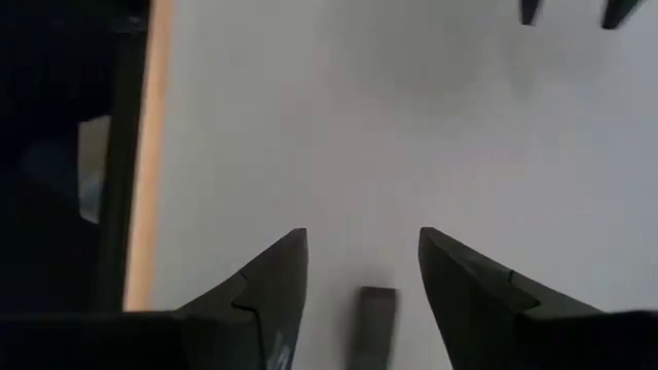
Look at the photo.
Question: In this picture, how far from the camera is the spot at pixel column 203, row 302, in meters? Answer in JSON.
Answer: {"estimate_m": 0.062}

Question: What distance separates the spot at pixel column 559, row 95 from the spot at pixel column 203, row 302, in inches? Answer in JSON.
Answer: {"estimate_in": 9.4}

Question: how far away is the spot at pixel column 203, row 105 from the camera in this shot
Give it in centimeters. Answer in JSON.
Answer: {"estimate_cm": 21.8}

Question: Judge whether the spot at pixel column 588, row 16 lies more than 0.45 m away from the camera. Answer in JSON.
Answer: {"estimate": false}

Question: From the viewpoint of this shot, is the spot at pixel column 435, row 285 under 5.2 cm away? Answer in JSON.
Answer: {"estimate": false}

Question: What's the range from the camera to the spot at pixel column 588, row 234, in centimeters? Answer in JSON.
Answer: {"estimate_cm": 19.1}

